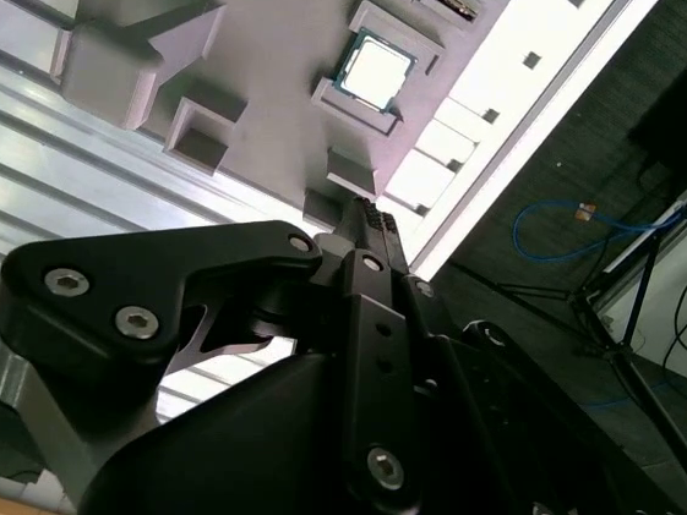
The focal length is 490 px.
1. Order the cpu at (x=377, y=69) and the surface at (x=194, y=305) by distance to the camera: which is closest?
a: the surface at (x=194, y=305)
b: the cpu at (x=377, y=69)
a
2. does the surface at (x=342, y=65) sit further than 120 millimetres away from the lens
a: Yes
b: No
a
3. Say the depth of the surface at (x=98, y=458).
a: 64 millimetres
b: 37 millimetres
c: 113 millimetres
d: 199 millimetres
a
